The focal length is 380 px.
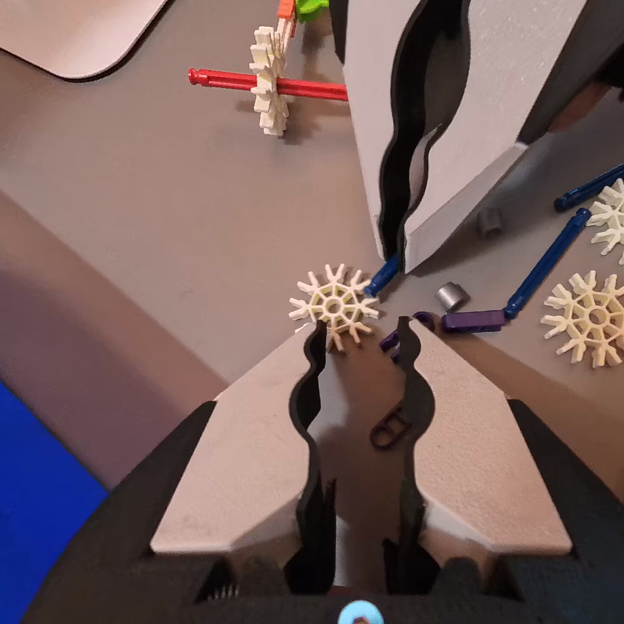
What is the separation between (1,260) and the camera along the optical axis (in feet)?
0.71

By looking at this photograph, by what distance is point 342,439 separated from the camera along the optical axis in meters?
0.15

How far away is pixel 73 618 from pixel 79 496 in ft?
0.35

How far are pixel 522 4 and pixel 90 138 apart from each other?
21.1cm

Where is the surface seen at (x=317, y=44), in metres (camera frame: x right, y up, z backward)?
(0.006, 0.131, -0.214)

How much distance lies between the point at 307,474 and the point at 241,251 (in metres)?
0.13

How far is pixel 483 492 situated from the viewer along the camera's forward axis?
0.06 metres

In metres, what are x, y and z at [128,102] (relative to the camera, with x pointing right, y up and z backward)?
(-0.091, 0.104, -0.230)

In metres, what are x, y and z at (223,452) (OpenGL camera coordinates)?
(-0.018, -0.030, -0.080)

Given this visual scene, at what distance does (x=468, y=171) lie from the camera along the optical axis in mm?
109

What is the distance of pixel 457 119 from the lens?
0.346 feet

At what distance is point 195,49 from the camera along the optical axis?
23.1 cm

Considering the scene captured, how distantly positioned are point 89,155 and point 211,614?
23.2 centimetres

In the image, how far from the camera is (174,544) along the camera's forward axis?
6.2cm

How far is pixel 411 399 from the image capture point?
102mm

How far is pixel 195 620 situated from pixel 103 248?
0.620 ft

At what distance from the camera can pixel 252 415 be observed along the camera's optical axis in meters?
0.09

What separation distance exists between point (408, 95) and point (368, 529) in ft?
0.48
